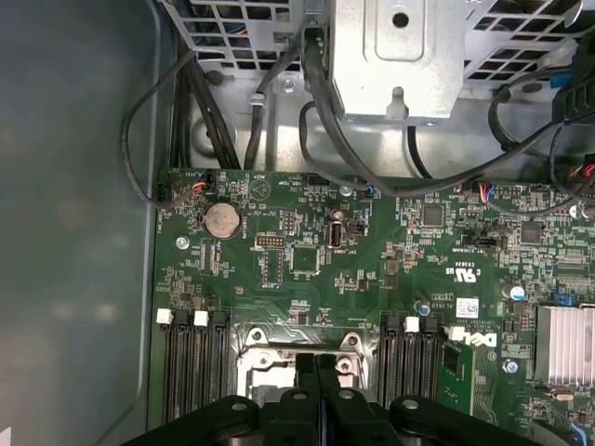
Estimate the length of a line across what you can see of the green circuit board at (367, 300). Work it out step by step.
Real size ≈ 22.4 cm
Endpoints: (154, 288), (536, 311)
Size in pixels = √((536 - 154)² + (311 - 288)²) = 383 px
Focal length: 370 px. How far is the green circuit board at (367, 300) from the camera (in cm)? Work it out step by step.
Depth = focal length × real size / size in pixels = 370 × 22.4 / 383 = 21.6 cm
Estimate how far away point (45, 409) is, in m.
0.131
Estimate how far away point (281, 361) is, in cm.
20.9
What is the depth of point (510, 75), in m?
0.214
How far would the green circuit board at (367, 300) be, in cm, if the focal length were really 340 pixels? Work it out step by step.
Depth = focal length × real size / size in pixels = 340 × 22.4 / 383 = 19.9 cm
